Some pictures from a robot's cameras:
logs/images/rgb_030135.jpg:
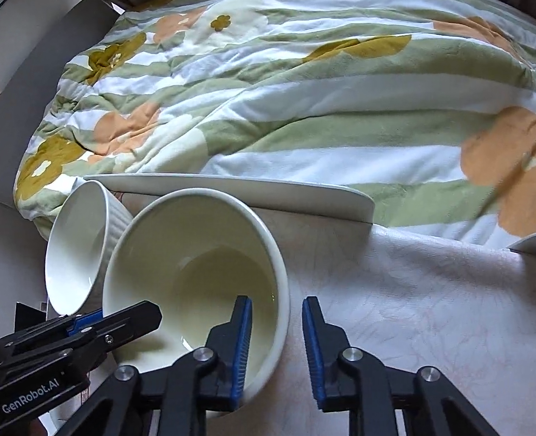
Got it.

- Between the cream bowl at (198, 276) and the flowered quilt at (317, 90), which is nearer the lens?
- the cream bowl
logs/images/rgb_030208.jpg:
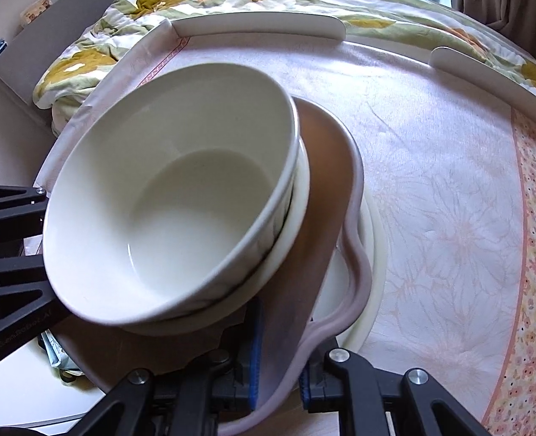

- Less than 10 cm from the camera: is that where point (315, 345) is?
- yes
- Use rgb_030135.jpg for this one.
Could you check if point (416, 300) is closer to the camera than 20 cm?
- yes
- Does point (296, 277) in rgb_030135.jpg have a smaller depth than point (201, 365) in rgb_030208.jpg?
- no
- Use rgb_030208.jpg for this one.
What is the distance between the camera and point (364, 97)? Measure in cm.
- ~20.4 cm
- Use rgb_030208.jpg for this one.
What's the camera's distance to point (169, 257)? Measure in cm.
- ~11.3 cm
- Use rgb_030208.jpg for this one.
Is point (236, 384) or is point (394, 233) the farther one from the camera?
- point (394, 233)
